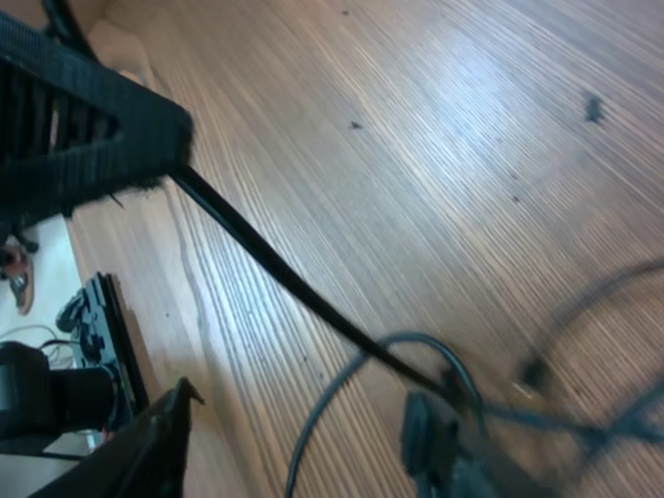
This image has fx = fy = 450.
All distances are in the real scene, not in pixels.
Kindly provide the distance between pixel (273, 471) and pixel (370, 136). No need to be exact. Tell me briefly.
About 12 inches, straight-line.
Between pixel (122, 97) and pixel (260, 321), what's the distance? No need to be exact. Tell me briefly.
13 inches
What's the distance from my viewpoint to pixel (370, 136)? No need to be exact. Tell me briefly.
Estimated at 15 inches.
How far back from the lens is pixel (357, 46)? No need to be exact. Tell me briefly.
About 16 inches.
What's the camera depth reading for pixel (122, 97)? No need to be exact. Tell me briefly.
It's about 4 inches away.
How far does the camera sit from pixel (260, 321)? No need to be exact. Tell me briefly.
The camera is 16 inches from pixel (260, 321).
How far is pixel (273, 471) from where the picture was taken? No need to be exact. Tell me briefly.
Close to 15 inches.
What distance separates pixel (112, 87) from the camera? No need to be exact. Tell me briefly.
Somewhere near 4 inches.
